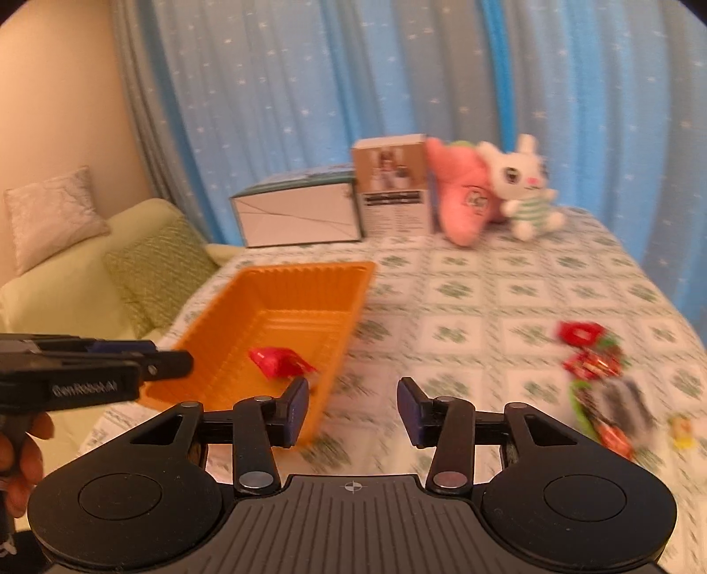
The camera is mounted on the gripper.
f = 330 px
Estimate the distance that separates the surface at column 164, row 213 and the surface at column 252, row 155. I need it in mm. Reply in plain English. Straight-line distance, the surface at column 164, row 213 to the surface at column 252, row 155: 517 mm.
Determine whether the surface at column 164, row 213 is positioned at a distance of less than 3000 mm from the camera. Yes.
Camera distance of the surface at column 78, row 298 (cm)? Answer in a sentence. Relative to the camera, the surface at column 78, row 298 sits at a depth of 94 cm.
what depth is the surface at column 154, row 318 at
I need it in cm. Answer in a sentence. From the lens, the surface at column 154, row 318 is about 110 cm away.
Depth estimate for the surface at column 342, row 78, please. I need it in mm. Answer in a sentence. The surface at column 342, row 78 is at a depth of 790 mm.
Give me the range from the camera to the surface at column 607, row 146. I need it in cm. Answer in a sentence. In this image, the depth of the surface at column 607, row 146 is roughly 54 cm.
